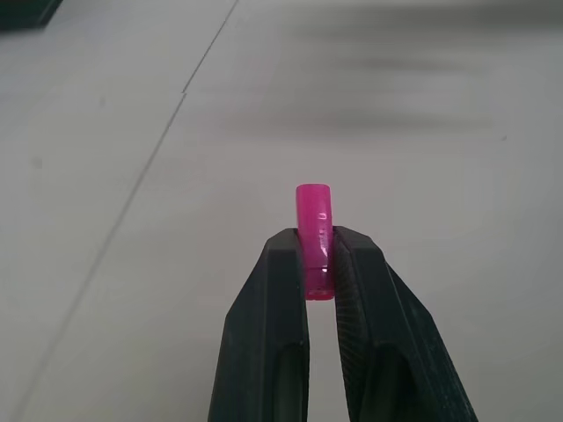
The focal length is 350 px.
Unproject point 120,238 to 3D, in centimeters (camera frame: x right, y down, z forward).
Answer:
(-9.0, 1.4, 19.1)

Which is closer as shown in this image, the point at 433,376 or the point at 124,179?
the point at 433,376

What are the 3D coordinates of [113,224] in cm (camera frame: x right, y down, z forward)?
(-9.7, 0.7, 19.8)

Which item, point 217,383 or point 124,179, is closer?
point 217,383

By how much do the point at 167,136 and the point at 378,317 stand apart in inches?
8.42

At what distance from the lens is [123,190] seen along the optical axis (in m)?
0.213

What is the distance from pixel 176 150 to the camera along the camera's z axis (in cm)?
22.9

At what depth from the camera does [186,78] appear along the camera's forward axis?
28.1 cm

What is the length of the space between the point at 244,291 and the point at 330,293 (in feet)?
0.090

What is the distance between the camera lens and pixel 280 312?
6.4 centimetres

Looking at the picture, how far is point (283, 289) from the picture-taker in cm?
6.7

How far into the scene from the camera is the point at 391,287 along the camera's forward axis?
0.225 feet

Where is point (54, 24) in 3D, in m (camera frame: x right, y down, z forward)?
(-0.237, -0.197, 0.354)

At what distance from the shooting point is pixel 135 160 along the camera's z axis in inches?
8.99

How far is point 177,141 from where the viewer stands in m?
0.236

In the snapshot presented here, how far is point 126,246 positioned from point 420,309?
0.164 m

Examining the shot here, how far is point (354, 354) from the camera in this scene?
66mm

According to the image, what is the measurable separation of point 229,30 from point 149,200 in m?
0.202
